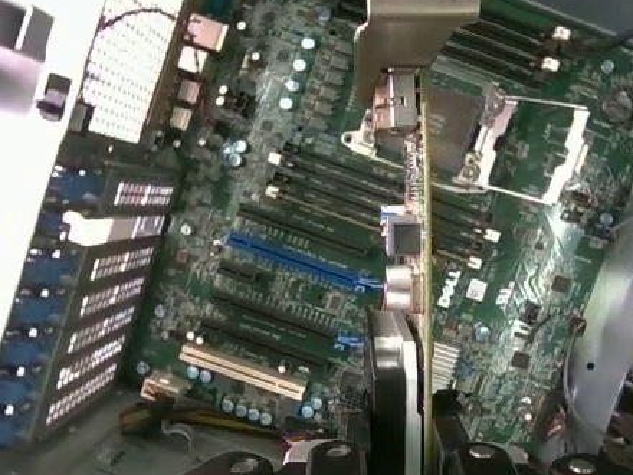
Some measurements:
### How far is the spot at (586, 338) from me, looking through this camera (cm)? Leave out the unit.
38.4

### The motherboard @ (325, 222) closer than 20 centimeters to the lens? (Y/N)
N

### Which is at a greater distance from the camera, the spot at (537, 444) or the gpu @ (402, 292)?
spot at (537, 444)

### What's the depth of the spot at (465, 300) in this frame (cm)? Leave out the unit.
37.7

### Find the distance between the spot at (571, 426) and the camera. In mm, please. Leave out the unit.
375

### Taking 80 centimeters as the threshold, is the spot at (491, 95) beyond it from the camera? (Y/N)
N

